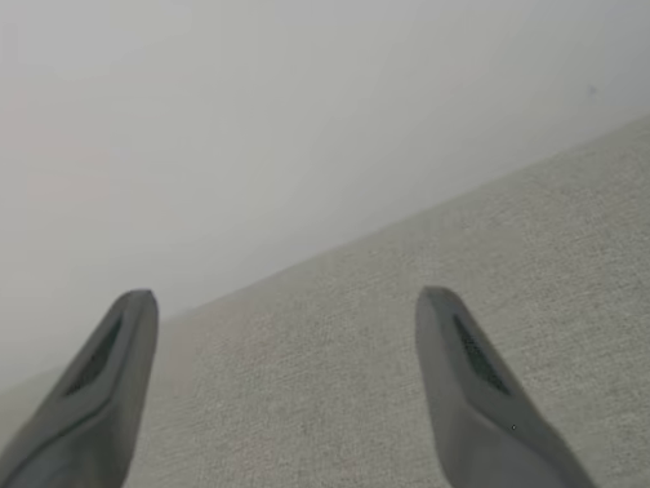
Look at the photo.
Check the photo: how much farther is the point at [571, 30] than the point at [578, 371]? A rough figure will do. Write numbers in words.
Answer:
Twenty-six centimetres
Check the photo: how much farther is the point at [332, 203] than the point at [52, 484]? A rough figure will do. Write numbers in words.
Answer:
Fifty-three centimetres
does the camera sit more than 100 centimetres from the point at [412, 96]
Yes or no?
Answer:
No
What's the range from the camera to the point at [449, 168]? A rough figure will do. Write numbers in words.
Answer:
Fifty-eight centimetres
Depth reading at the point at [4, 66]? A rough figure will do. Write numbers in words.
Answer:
Fifty-two centimetres
